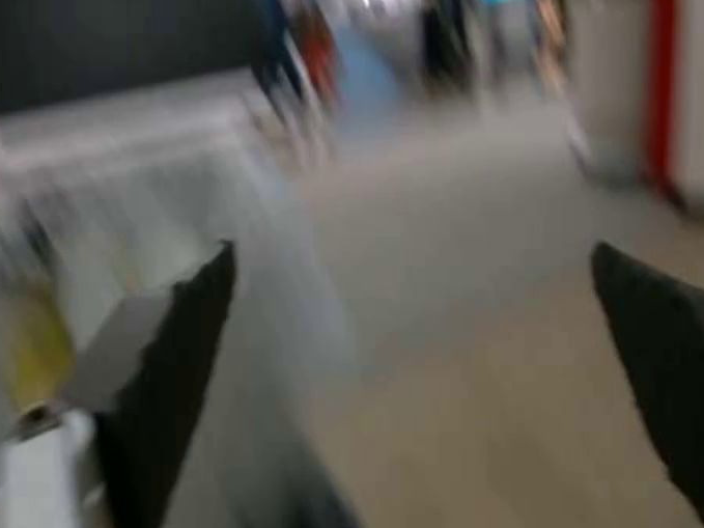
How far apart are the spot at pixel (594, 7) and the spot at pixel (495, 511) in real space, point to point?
They're about 136.5 centimeters apart.
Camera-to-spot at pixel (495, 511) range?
60.0 centimeters.
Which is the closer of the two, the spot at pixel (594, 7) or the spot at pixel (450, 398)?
The spot at pixel (450, 398) is the nearer one.
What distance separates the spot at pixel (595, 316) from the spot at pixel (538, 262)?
Somewhere around 27.4 centimeters.
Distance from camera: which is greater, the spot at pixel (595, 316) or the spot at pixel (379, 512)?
The spot at pixel (595, 316) lies farther out.
